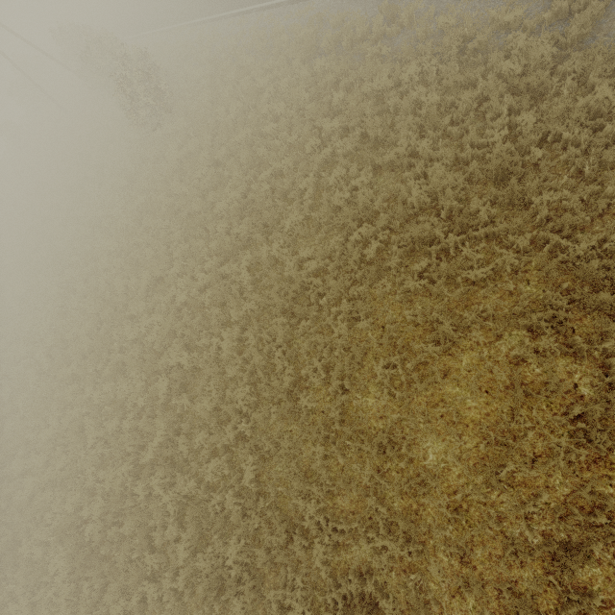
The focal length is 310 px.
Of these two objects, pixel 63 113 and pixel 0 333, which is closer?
pixel 0 333

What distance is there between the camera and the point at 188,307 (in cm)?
1109

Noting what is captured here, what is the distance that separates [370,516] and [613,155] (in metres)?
8.71

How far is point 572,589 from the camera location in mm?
4609

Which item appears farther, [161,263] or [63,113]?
[63,113]

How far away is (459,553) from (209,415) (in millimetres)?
6645

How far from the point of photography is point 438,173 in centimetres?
753

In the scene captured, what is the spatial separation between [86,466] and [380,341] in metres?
10.3

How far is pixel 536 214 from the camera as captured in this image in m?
6.62

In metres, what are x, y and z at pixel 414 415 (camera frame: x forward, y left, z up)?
(6.43, -2.24, -2.26)

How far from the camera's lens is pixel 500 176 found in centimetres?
708

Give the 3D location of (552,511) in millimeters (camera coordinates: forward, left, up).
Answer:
(4996, -3973, -3318)

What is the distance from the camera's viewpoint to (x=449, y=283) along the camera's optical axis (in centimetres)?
701

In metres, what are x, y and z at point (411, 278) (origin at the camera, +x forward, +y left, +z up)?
(6.77, -2.29, 0.64)

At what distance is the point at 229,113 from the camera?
14.4 meters

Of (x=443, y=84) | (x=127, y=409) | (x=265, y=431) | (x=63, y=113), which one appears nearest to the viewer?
(x=265, y=431)

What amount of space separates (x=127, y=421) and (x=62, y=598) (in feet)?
15.4

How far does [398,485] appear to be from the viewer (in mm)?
5953

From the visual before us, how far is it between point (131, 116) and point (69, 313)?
35.2 feet

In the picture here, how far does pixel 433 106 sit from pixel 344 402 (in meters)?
7.88

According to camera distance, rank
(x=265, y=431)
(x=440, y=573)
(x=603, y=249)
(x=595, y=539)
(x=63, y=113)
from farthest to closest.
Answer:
1. (x=63, y=113)
2. (x=265, y=431)
3. (x=603, y=249)
4. (x=440, y=573)
5. (x=595, y=539)

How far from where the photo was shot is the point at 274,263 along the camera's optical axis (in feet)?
32.3

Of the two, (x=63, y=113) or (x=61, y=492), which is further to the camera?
(x=63, y=113)
